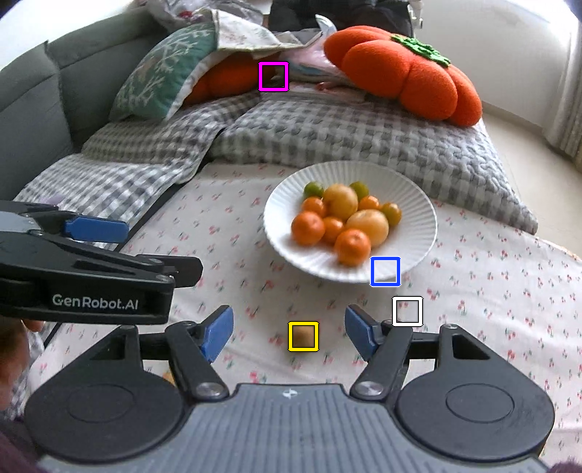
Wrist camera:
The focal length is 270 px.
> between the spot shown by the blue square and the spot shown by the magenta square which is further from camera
The spot shown by the magenta square
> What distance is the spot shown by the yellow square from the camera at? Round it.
24 centimeters
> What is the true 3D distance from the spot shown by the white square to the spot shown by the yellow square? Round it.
12 centimeters
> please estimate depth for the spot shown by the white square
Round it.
27 centimeters
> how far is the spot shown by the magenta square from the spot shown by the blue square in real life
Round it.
66 centimeters
